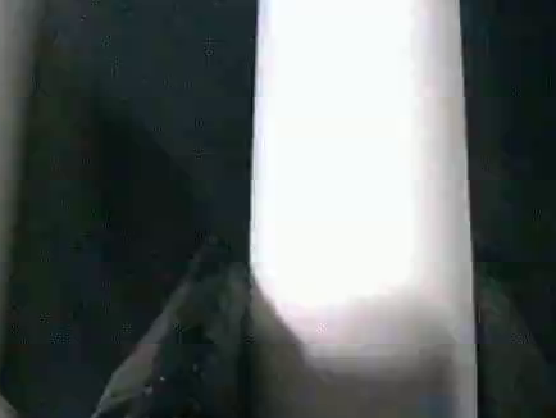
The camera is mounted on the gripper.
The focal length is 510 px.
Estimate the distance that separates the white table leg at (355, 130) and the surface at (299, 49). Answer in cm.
2.0 centimeters

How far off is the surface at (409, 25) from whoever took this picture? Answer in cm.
9.1 centimeters

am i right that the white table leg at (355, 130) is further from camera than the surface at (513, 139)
no

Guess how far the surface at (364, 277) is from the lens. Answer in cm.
8.1 centimeters

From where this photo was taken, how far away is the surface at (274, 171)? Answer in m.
0.089 meters

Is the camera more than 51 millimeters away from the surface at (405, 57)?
yes

